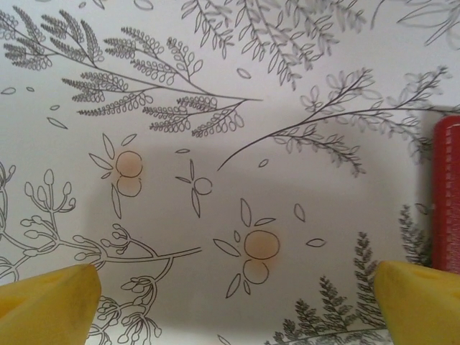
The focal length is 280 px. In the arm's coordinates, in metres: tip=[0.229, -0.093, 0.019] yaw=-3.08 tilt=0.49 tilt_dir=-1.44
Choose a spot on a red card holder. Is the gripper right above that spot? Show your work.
Red card holder: at (446, 138)
Where the gripper would land: (238, 267)
Gap right in the image ≈ 0.070 m
Gap up in the image ≈ 0.045 m
Image right, in the arm's axes = (cos(yaw), sin(yaw)) = (cos(-3.08), sin(-3.08)) = (-0.998, -0.062)
Image up, in the arm's axes = (-sin(yaw), cos(yaw)) = (0.062, -0.998)
Move = gap right × image right + gap up × image up = 0.070 × (-0.998, -0.062) + 0.045 × (0.062, -0.998) = (-0.067, -0.049) m
New position = tip + move = (0.229, -0.093) + (-0.067, -0.049) = (0.162, -0.142) m
Distance to move = √((-0.067)² + (-0.049)²) = 0.083 m
Lined up (within 0.02 m)? 0.083 ≥ 0.02, so no
